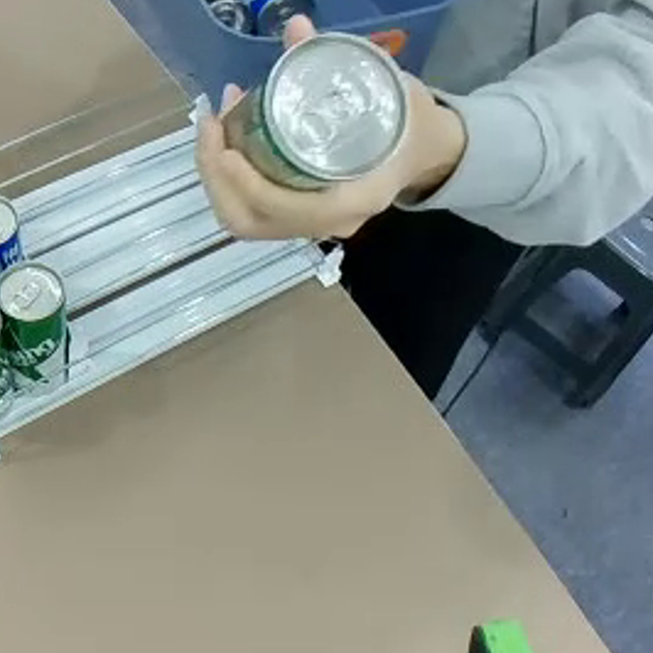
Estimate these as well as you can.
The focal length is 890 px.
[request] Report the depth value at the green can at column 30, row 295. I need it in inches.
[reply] 25.0 in
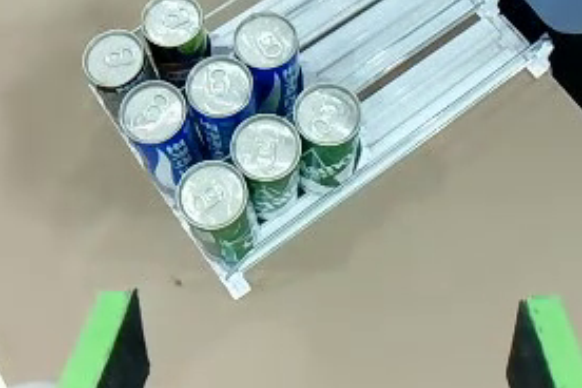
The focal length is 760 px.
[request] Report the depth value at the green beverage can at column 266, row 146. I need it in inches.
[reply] 21.8 in
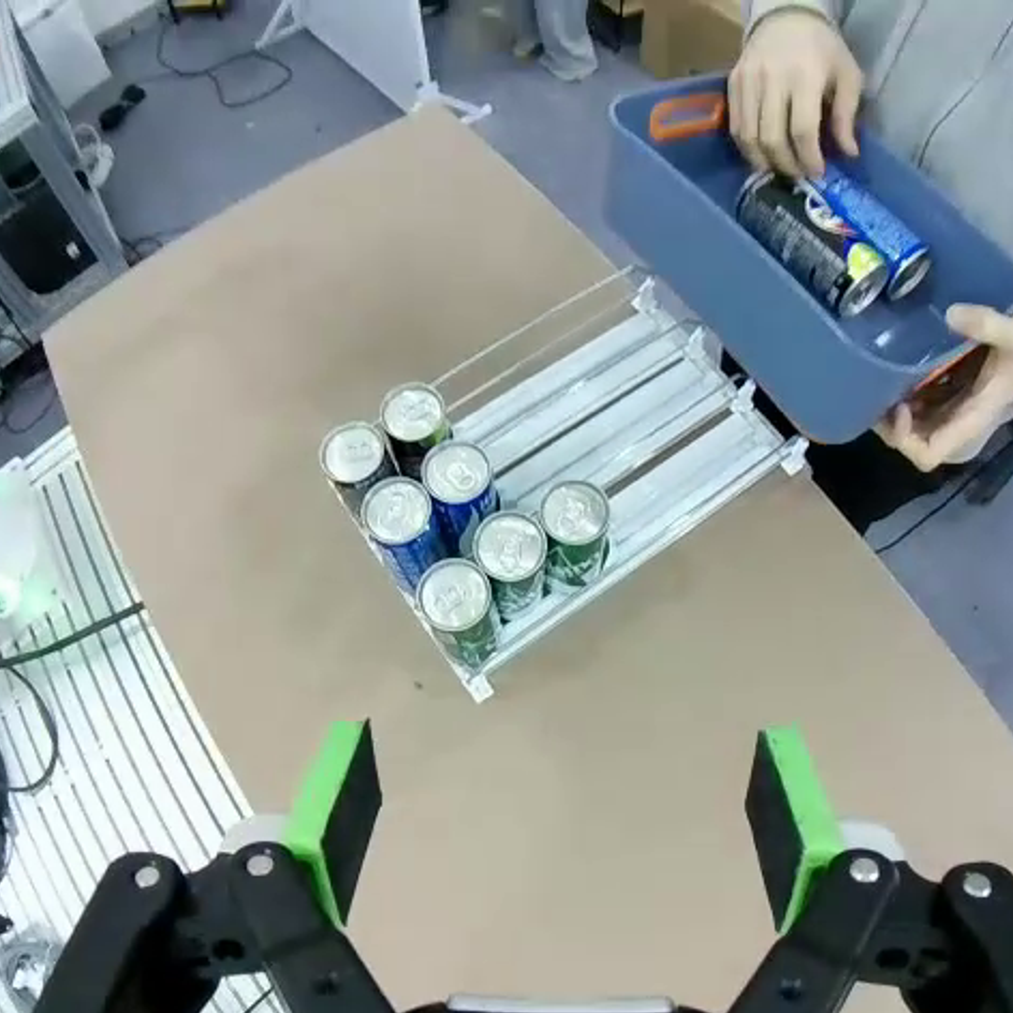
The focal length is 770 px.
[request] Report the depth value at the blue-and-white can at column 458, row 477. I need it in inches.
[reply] 22.1 in
